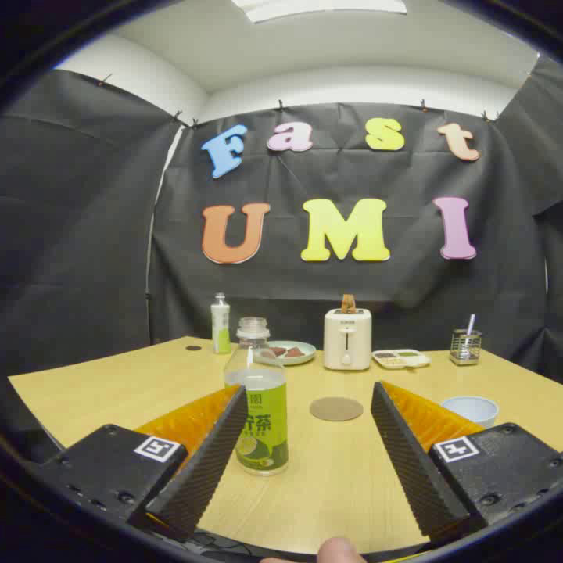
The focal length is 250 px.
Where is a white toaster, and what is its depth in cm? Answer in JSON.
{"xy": [346, 325], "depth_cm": 61.9}
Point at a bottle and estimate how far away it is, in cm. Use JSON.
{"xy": [252, 370], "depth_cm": 20.1}
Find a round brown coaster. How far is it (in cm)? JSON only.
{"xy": [335, 409], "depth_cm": 37.6}
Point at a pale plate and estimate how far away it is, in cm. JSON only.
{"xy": [304, 346], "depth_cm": 84.2}
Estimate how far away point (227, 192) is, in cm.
103.7
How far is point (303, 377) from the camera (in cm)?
56.5
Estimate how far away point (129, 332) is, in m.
0.899
